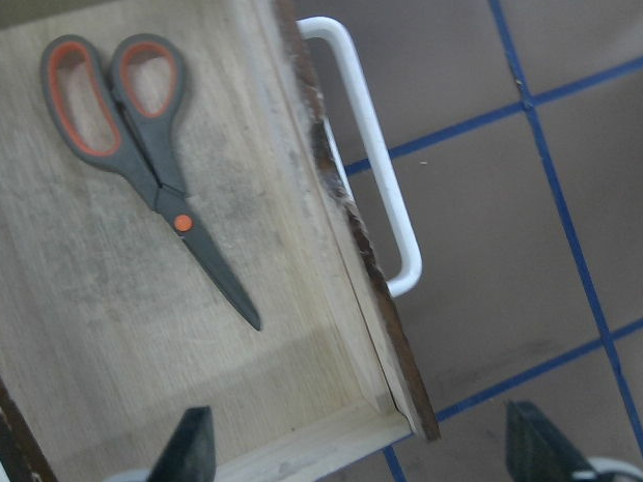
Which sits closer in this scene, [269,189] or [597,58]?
[269,189]

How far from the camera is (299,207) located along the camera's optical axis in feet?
0.93

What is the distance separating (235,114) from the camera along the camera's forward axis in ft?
0.96

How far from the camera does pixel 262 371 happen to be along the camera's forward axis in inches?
11.74

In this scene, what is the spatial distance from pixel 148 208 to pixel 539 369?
1.256 feet

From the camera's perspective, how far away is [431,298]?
0.44 m

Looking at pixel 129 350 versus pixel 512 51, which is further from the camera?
pixel 512 51

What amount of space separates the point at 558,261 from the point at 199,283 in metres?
0.34

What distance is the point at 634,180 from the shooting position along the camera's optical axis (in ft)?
1.52

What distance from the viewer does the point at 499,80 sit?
437mm

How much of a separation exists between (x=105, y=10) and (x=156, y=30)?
1.15 inches

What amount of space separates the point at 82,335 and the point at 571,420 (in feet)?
1.45

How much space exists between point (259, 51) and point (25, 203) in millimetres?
157

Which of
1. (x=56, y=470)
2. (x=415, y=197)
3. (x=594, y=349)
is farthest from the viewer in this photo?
(x=594, y=349)

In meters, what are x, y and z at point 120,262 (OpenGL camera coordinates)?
(-0.117, -0.013, -0.280)

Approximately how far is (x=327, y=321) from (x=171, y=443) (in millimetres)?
187

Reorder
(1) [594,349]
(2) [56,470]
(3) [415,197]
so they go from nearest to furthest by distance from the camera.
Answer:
1. (2) [56,470]
2. (3) [415,197]
3. (1) [594,349]

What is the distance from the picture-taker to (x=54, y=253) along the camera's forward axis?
272 millimetres

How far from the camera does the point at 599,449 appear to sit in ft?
1.55

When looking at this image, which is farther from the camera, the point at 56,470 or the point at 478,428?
the point at 478,428

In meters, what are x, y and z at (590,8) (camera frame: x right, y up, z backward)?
(0.250, 0.216, -0.447)

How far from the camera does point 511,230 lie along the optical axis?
44.7 cm

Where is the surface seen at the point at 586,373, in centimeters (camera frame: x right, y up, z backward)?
(25.7, -12.9, -46.6)
